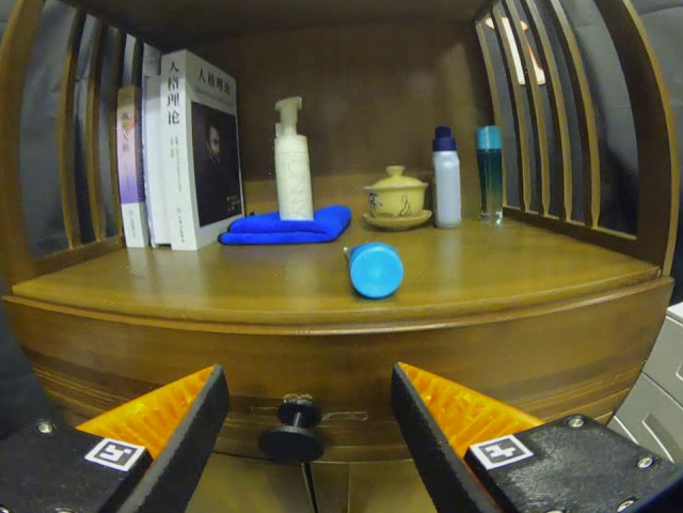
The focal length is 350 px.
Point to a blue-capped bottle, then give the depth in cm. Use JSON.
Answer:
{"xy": [375, 270], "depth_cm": 20.2}

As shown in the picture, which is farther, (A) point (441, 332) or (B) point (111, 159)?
(B) point (111, 159)

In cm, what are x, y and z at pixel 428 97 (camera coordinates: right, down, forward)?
(14.1, -27.5, 47.6)

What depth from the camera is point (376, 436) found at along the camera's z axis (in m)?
0.21

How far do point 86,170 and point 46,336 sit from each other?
0.23 meters

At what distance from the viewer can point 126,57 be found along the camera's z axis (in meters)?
0.35

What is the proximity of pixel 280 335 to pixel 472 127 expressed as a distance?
47.0cm

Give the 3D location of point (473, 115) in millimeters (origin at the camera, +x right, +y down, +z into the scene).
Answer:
(213, -244, 479)

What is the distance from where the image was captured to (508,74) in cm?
36.2

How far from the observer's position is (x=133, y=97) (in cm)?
34.3

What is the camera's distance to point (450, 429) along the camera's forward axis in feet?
0.33

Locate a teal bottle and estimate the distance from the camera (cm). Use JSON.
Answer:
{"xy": [488, 173], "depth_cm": 42.2}

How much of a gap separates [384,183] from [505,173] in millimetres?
207

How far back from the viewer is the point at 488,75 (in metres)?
0.43

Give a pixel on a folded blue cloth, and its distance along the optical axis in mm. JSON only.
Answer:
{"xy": [286, 227], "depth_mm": 385}

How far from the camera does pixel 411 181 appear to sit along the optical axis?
1.338ft

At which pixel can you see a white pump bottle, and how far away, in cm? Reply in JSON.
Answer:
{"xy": [292, 160], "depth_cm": 41.6}

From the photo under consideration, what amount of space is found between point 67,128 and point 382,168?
436 millimetres

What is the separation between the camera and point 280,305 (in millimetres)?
209

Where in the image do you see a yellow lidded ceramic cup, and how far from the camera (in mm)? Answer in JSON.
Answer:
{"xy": [396, 198], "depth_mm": 401}

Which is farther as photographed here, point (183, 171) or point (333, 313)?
point (183, 171)

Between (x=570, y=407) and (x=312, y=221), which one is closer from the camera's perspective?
(x=570, y=407)

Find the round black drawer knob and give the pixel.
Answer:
(292, 434)
